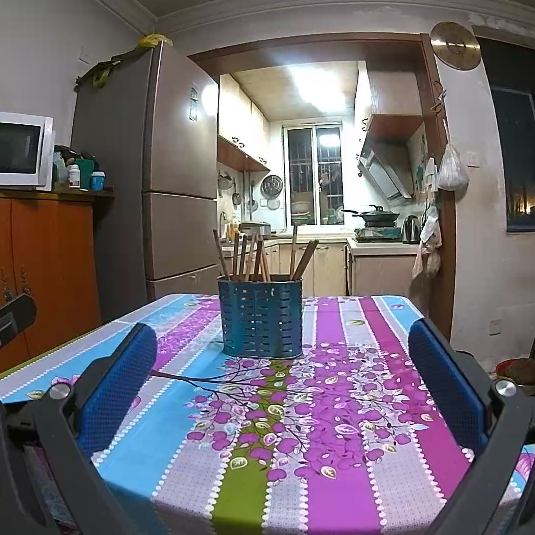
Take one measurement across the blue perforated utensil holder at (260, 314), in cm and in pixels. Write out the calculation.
Actual size: about 14.2 cm
Edges: (221, 316), (301, 316)
Size in pixels = 301 - 221 = 80 px
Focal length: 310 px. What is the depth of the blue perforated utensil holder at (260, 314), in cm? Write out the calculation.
Distance = focal length * actual size / size in pixels = 310 * 14.2 / 80 = 55.0 cm
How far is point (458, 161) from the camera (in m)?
1.438
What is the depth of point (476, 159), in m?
1.454
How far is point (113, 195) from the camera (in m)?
1.138
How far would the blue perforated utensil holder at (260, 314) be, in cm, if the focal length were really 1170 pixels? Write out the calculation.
Distance = focal length * actual size / size in pixels = 1170 * 14.2 / 80 = 207.7 cm
